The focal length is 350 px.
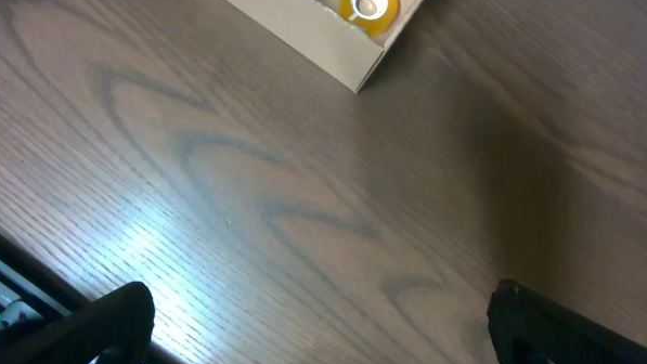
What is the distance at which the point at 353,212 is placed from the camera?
0.333m

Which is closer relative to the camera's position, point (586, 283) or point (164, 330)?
point (164, 330)

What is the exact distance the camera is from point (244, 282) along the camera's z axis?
1.043ft

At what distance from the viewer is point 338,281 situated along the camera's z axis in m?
0.328

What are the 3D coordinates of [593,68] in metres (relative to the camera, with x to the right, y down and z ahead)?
(0.284, -0.119, 0.372)

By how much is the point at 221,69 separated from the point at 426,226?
0.803 ft

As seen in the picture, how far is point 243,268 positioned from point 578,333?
0.284m

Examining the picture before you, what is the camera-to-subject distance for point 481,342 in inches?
13.45

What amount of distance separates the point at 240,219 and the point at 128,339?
0.236 m

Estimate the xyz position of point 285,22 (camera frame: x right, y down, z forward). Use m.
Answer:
(-0.032, -0.134, 0.292)

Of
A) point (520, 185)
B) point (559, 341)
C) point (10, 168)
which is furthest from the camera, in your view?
point (520, 185)

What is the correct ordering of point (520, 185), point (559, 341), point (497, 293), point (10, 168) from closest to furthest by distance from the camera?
point (559, 341) → point (497, 293) → point (10, 168) → point (520, 185)

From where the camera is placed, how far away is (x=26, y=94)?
0.994 ft

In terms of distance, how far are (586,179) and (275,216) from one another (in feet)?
1.045

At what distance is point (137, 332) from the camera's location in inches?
3.51

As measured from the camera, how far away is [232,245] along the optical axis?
31.8 cm

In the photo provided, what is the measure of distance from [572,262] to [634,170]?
4.71 inches

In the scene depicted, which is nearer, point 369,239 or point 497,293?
point 497,293

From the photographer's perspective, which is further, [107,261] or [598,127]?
[598,127]

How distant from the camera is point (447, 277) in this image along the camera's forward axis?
34.1cm

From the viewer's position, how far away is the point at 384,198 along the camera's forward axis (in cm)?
33.8

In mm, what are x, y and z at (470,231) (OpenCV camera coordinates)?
(144, 48, 346)

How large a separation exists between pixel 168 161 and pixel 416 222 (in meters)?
0.238
